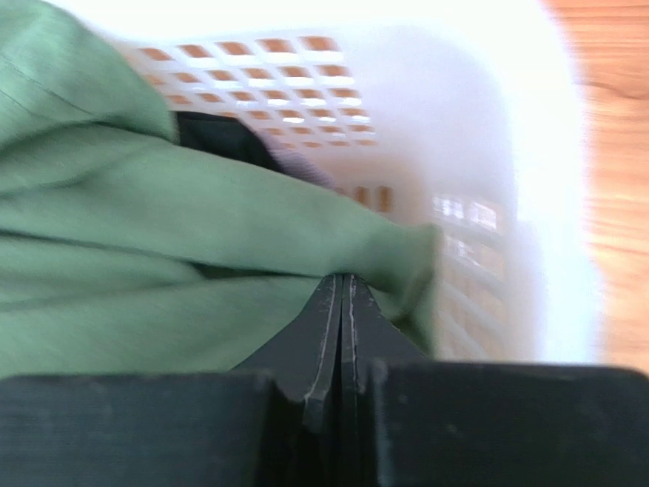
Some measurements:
How far away does the spot at x=602, y=19 sit from the point where this was shot? Round it.
0.17 metres.

Is the distance from the camera to the spot at x=418, y=380 smaller than the distance from the camera to the spot at x=283, y=354?
Yes.

Is it the case that the spot at x=324, y=311 is closer to the camera than the spot at x=602, y=433?
No.

Which one is closer up, the spot at x=382, y=187 or the spot at x=283, y=311?
The spot at x=283, y=311.

how far is it the spot at x=382, y=187 to the spot at x=283, y=311
Round it.
0.07 metres.

